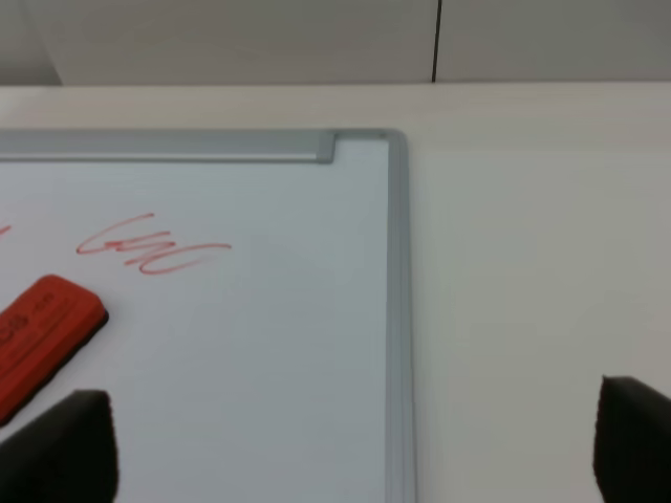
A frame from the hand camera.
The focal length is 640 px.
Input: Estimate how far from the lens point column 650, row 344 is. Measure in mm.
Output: 426 millimeters
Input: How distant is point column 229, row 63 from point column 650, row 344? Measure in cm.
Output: 45.8 centimeters
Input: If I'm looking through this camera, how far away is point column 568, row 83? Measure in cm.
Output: 63.8 centimeters
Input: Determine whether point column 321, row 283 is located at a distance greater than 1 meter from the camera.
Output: no
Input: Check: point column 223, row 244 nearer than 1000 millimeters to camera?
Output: yes
